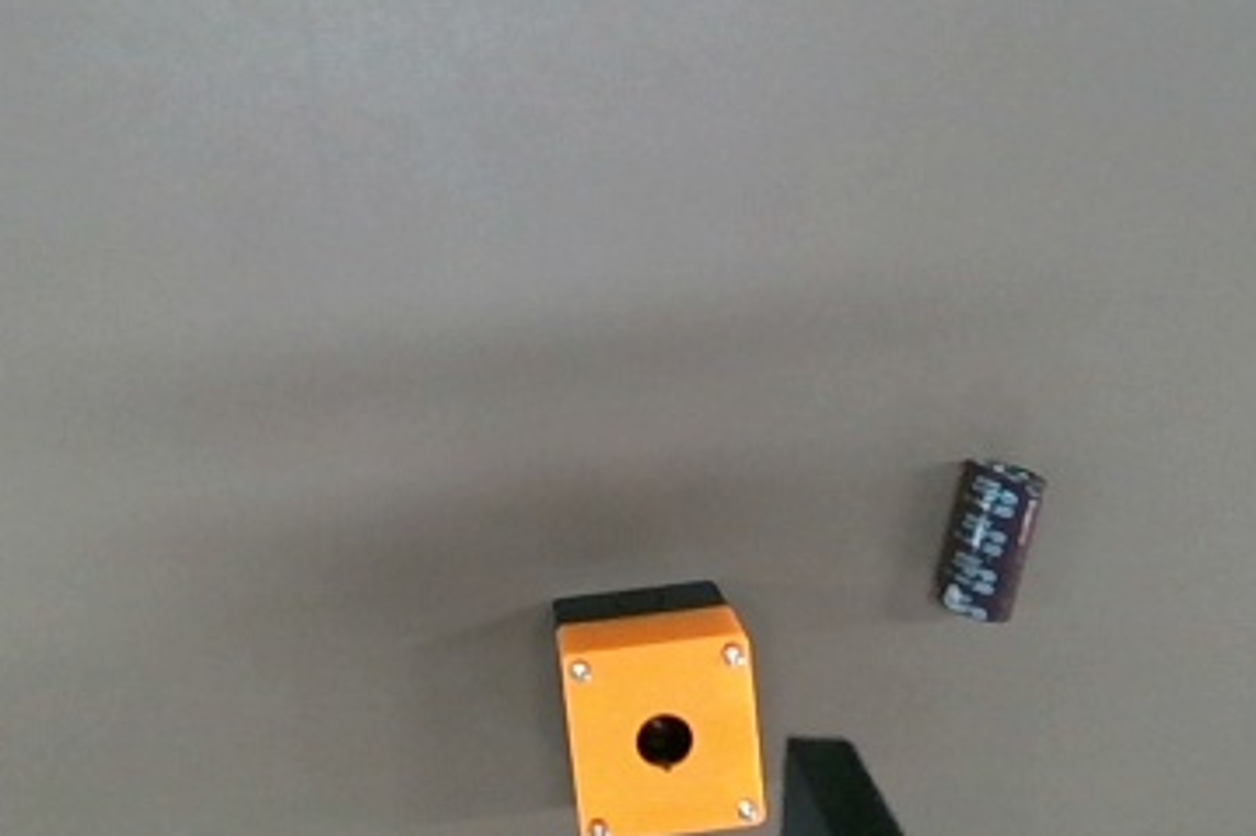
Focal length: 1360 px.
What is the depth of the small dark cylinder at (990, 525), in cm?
55.6
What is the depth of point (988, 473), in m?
0.554
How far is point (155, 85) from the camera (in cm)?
54.5
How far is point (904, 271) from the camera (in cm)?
55.9
